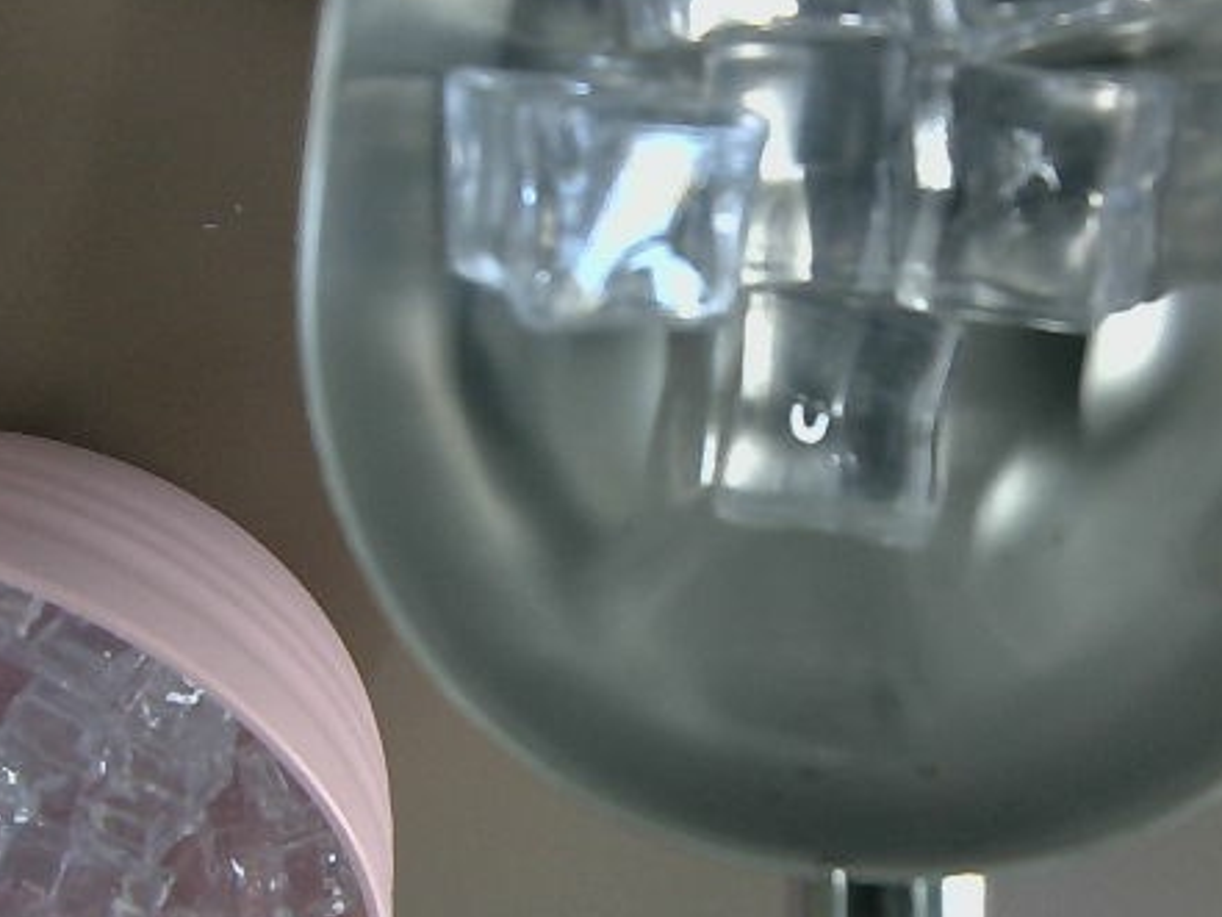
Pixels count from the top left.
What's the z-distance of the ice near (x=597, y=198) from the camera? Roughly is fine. 10 cm
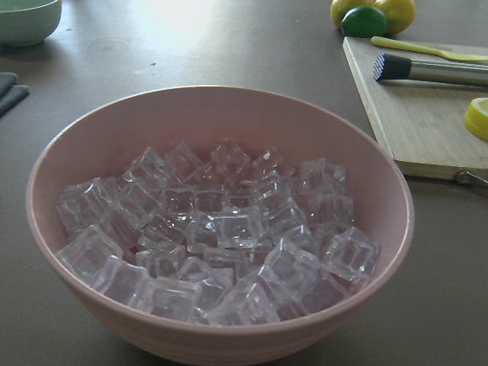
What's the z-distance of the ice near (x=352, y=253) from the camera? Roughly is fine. 22 cm
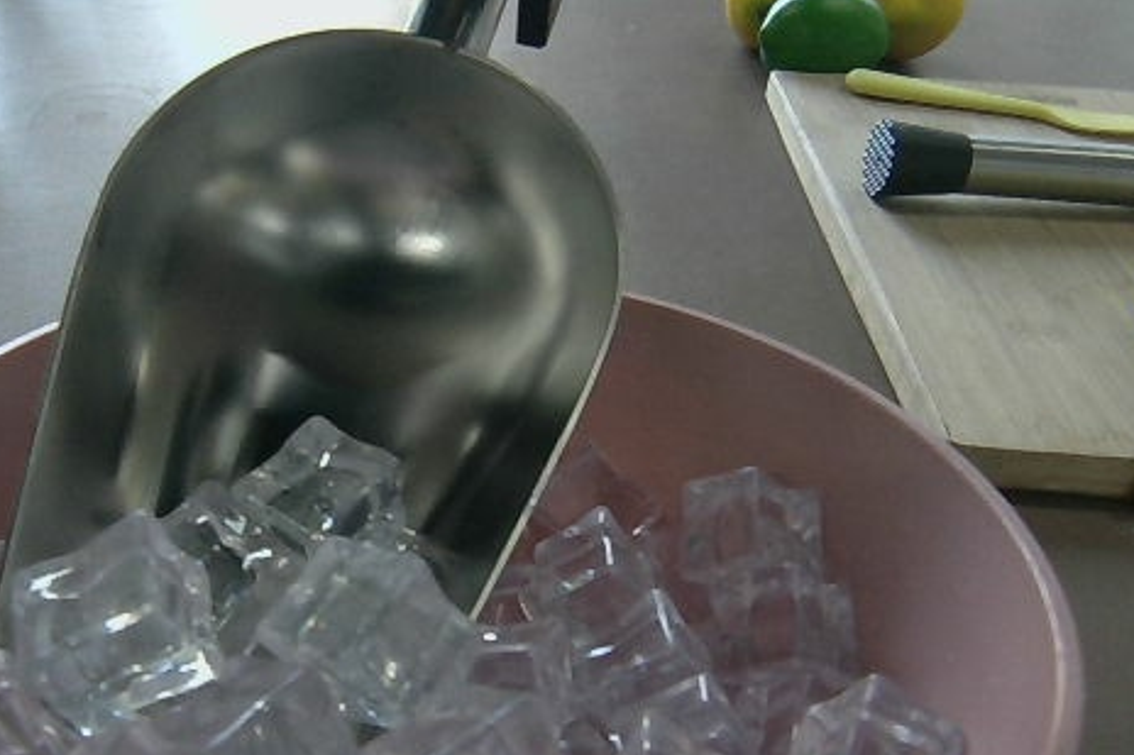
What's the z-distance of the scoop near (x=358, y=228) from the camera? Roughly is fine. 23 cm
